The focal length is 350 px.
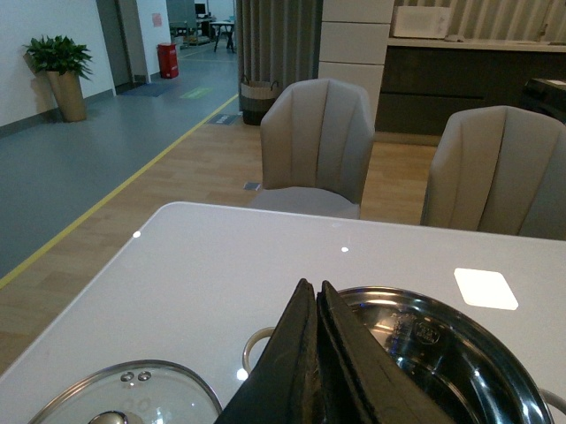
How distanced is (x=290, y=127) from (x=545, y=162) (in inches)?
32.47

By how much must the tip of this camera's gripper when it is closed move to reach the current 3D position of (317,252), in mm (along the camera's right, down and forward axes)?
(62, 50, 625)

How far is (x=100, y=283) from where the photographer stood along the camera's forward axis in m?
0.63

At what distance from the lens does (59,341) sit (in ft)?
1.71

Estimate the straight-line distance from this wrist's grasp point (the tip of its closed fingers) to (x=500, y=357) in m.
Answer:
0.32

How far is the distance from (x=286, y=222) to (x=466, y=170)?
59.2 centimetres

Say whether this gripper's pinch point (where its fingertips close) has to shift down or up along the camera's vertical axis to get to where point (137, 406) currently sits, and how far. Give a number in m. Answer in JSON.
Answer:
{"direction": "down", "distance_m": 0.209}

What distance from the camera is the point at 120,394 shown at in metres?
0.44

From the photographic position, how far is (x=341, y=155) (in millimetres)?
1343

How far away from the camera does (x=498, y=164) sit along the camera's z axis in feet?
3.40

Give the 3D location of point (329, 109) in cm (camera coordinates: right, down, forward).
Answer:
(17.3, -40.2, 130.5)

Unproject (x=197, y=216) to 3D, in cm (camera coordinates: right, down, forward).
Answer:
(-20.6, -0.2, 85.7)

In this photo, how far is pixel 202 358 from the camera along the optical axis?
495 millimetres

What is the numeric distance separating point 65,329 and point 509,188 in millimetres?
1156

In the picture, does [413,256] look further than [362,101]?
No

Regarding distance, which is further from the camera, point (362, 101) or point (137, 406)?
point (362, 101)

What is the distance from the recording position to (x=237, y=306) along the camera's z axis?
587 mm

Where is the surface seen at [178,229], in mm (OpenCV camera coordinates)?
(-238, 26, 805)

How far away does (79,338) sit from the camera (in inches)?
20.69

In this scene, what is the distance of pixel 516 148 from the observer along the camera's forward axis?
1012mm

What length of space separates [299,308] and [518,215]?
47.92 inches

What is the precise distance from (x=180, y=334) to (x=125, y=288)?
0.16 metres

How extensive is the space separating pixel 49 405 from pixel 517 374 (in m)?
0.52

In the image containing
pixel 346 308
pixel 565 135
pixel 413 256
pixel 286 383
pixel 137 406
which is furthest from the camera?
pixel 565 135

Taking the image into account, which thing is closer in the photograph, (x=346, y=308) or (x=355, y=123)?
(x=346, y=308)

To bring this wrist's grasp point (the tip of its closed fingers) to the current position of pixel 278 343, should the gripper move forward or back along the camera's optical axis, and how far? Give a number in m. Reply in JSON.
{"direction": "back", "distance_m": 0.029}

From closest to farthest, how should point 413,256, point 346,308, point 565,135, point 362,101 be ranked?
point 346,308
point 413,256
point 565,135
point 362,101
